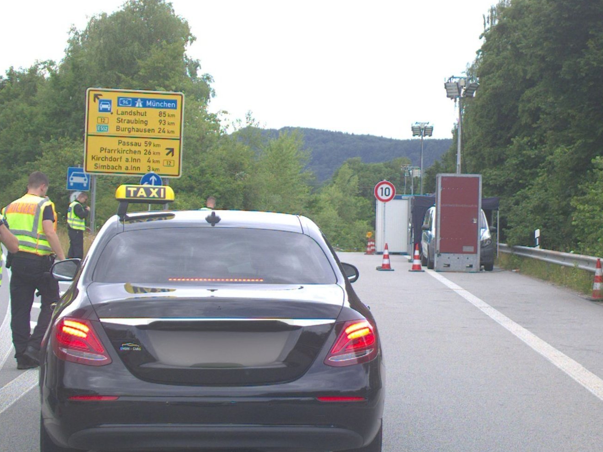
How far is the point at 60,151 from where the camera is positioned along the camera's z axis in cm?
7371

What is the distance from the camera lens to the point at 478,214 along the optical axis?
43.5 meters

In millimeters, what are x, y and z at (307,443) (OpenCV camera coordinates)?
(28, 1038, 7586)

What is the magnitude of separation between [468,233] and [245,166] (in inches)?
929

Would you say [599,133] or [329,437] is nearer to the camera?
[329,437]

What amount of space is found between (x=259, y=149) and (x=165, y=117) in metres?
11.7

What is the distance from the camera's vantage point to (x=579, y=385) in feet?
45.5

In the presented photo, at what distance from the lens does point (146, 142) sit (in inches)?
2124

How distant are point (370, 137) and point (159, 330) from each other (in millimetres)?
36526

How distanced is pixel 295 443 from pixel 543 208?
42355mm

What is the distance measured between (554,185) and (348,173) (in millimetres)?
15569

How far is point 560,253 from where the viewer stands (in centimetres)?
3990

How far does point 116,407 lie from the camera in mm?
7580

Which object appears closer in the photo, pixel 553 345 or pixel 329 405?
pixel 329 405

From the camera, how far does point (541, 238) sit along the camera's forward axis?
47941 mm

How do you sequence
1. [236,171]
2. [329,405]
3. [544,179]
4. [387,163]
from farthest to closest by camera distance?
[236,171]
[544,179]
[387,163]
[329,405]

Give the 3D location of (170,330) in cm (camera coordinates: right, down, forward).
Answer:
(-64, 51, 771)

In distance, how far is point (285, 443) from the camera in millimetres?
7577

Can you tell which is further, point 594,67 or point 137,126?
point 137,126

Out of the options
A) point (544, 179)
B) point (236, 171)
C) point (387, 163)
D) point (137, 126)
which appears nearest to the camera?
point (387, 163)

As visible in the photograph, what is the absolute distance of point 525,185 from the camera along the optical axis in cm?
6035

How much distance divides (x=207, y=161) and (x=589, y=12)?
2501 cm

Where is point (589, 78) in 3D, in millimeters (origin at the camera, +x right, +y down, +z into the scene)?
(8244, -4201, 45158)
